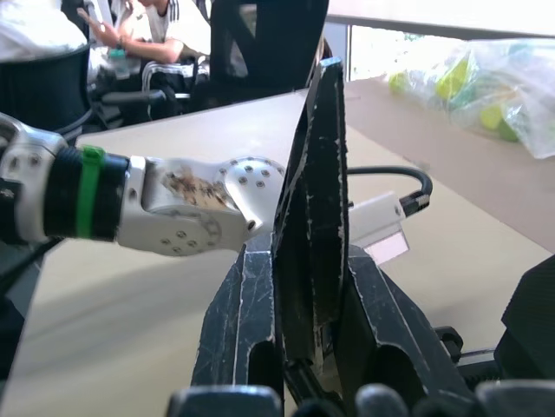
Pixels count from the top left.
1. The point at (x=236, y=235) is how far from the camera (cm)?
~21.9 cm.
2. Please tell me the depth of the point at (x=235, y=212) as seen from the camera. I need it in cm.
~21.0 cm.
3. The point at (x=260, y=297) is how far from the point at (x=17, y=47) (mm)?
~1344 mm.
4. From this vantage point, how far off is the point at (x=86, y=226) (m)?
~0.199 m.
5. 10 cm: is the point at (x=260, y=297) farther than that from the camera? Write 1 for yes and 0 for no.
0
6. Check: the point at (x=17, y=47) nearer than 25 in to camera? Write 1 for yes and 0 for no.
0
